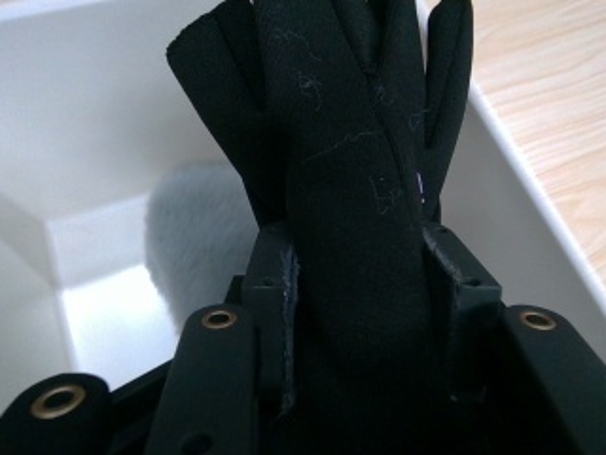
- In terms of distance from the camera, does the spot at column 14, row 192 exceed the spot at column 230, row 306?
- Yes
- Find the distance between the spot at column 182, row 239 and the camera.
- Approximately 27.8 centimeters
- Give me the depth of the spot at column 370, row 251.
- Approximately 8.8 centimeters
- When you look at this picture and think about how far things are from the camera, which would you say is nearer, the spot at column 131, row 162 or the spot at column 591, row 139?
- The spot at column 131, row 162
